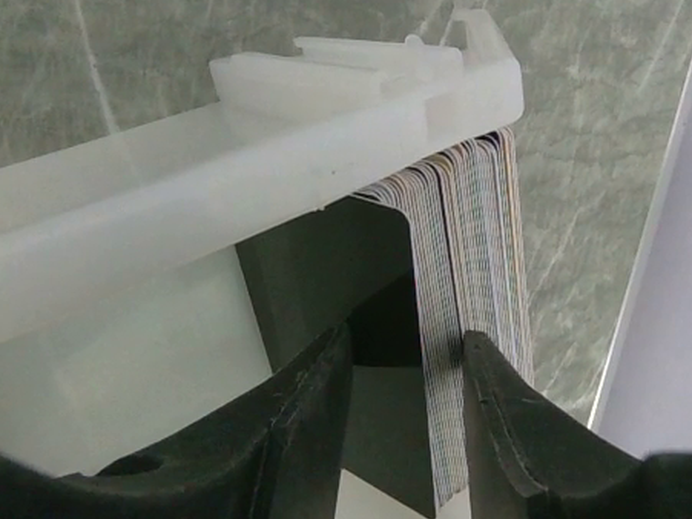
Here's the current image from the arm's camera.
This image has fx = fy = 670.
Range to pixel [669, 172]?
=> about 29.5 cm
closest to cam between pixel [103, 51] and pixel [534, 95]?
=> pixel [103, 51]
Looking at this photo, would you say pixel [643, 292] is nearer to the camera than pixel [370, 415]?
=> no
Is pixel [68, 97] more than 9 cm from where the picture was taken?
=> yes
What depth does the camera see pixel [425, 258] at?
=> about 13.1 cm
